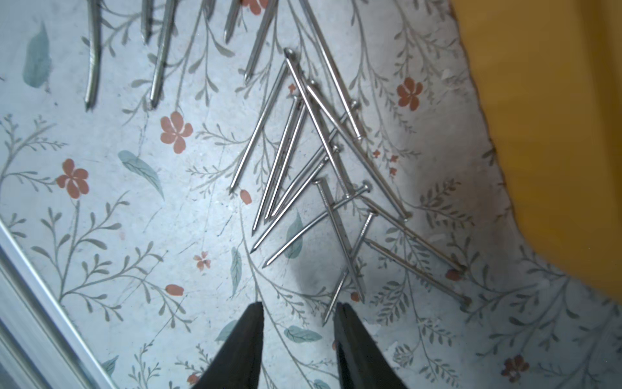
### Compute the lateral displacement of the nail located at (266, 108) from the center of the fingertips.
left 2.0 centimetres

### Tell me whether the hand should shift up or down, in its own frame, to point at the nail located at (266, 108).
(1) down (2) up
2

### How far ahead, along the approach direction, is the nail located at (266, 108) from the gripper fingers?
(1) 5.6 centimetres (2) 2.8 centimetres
1

